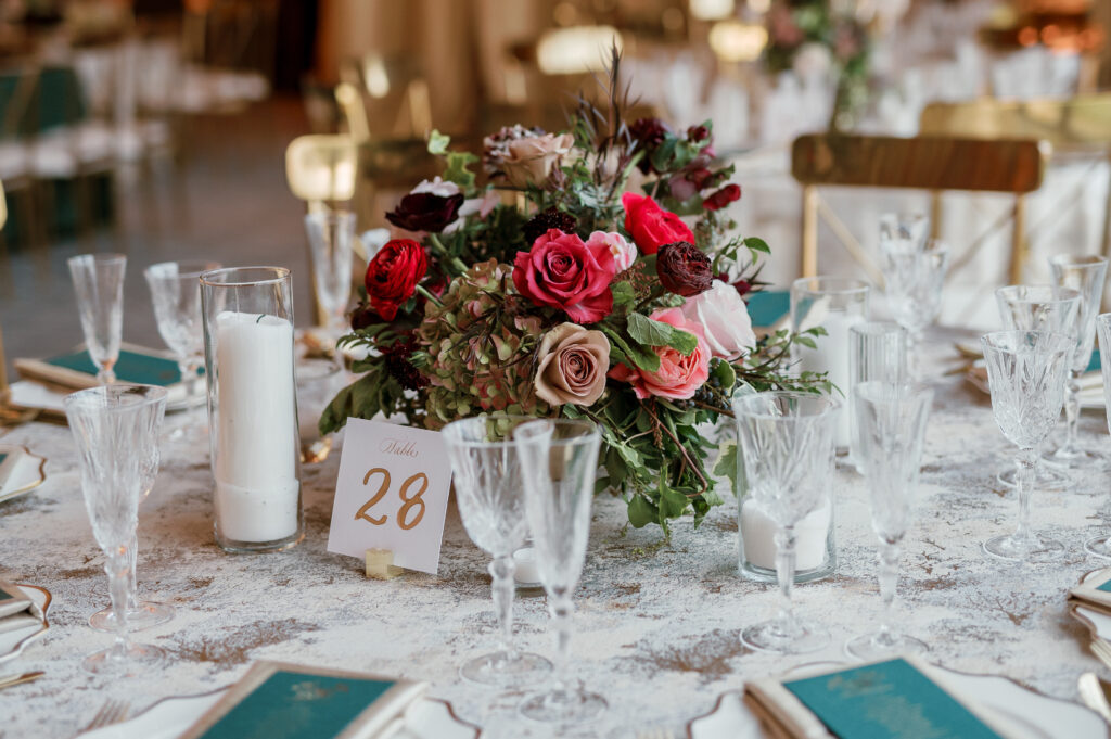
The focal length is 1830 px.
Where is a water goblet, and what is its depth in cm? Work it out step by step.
Position in the image: (560, 544)
Edge pixels: (558, 419), (564, 722)
Apparent span = √((564 - 558)² + (722 - 419)²) = 303 px
True span ≈ 21.0 cm
Distance from the camera = focal length · true span / apparent span = 1830 · 21.0 / 303 = 126.8 cm
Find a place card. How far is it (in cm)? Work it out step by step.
Position in the image: (391, 494)
Edge pixels: (387, 423), (395, 564)
Apparent span = √((395 - 387)² + (564 - 423)²) = 141 px
True span ≈ 11.8 cm
Distance from the camera = focal length · true span / apparent span = 1830 · 11.8 / 141 = 153.1 cm
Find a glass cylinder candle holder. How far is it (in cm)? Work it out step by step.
Position in the image: (253, 407)
Edge pixels: (244, 267), (260, 551)
Apparent span = √((260 - 244)² + (551 - 267)²) = 284 px
True span ≈ 24.0 cm
Distance from the camera = focal length · true span / apparent span = 1830 · 24.0 / 284 = 154.6 cm
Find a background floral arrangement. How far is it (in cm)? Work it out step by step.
Position in the image: (573, 302)
Edge pixels: (373, 257), (822, 377)
Apparent span = √((822 - 373)² + (377 - 257)²) = 465 px
True span ≈ 39.5 cm
Distance from the camera = focal length · true span / apparent span = 1830 · 39.5 / 465 = 155.5 cm
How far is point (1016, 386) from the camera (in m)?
1.474
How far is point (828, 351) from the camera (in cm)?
174.9
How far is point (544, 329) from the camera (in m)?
1.513
